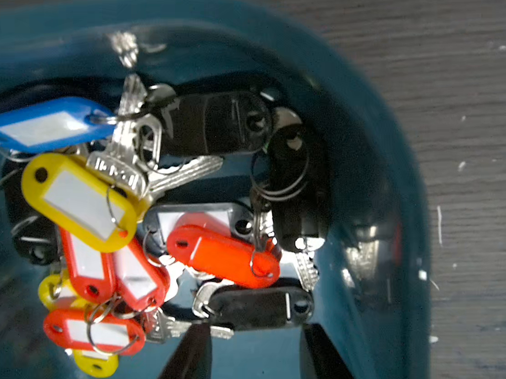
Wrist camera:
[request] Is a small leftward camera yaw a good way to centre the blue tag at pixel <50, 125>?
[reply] yes
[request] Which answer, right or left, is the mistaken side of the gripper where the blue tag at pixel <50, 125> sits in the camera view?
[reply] right
